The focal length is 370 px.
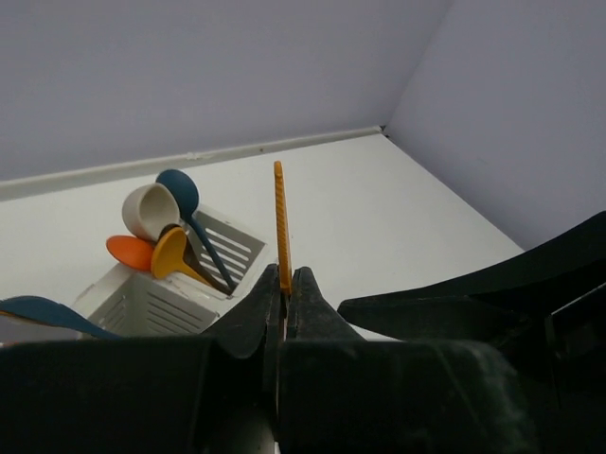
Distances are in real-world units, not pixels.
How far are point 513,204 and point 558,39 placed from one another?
1.055ft

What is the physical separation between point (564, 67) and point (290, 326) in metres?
0.83

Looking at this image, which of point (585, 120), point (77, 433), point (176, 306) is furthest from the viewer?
point (585, 120)

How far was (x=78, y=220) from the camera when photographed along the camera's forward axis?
461 millimetres

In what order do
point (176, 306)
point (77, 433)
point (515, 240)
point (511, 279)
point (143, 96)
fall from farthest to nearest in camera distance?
point (515, 240), point (143, 96), point (176, 306), point (511, 279), point (77, 433)

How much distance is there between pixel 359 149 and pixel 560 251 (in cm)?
71.7

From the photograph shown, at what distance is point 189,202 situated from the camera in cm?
32.3

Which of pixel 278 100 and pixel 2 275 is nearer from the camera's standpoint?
pixel 2 275

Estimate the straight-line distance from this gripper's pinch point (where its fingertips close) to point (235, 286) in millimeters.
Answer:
257

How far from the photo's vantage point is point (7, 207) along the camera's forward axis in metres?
0.44

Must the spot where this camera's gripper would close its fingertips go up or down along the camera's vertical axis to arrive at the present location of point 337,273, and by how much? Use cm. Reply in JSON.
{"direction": "down", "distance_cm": 4.4}

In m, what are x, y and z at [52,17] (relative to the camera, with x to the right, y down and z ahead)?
(-0.273, -0.232, 0.396)

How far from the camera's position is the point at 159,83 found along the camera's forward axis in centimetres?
52.7

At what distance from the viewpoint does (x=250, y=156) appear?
689mm

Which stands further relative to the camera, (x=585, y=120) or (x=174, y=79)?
(x=585, y=120)

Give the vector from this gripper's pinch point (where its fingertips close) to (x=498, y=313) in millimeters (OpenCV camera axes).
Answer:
(84, 17, 0)

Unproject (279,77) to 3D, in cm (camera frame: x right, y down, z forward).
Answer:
(-4.6, -27.5, 65.4)

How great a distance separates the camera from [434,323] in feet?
0.54

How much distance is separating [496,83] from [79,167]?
0.80 metres

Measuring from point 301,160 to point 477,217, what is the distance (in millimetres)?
396

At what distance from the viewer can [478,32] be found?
0.76m

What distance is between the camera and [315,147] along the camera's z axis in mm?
780

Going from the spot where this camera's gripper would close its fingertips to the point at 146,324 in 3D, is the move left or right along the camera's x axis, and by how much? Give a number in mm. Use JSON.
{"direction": "left", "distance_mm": 137}

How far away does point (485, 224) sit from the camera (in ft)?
2.54

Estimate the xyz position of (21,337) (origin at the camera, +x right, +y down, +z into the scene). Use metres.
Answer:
(-0.155, 0.057, 0.200)

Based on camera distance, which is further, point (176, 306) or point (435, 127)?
point (435, 127)

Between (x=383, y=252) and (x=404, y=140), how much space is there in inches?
18.34
